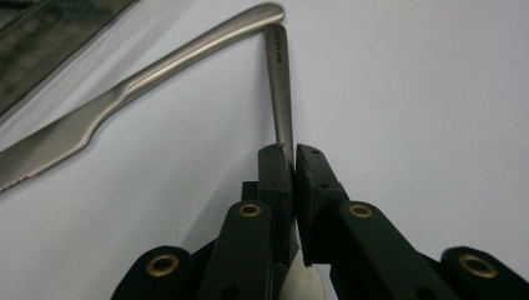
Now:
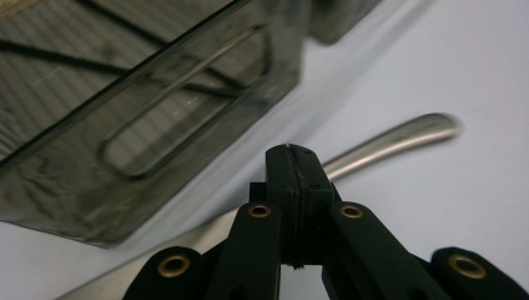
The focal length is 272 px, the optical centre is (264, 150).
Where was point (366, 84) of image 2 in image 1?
out of view
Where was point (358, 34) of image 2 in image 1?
out of view
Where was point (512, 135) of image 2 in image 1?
[328, 16]
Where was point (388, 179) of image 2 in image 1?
[230, 62]
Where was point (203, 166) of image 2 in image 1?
[46, 75]
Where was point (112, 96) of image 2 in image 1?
moved
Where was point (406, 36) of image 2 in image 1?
out of view
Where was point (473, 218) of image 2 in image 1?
[299, 79]
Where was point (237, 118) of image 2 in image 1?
[70, 18]
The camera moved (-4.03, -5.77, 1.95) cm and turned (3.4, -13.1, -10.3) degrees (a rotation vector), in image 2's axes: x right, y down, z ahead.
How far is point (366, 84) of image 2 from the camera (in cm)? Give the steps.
Match in image 1: out of view, so can't triangulate
Estimated depth ≈ 17.3 cm
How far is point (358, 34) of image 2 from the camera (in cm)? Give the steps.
Match in image 1: out of view, so can't triangulate
Estimated depth ≈ 19.4 cm
